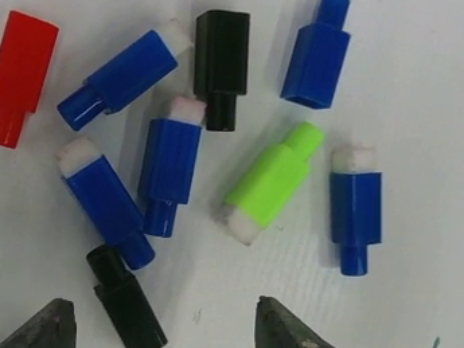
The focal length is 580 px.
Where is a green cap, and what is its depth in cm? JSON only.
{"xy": [268, 186], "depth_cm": 17.2}
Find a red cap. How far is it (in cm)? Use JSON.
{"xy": [30, 34], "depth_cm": 14.7}
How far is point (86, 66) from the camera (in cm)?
16.3
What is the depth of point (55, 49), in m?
0.160
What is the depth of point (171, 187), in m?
0.164
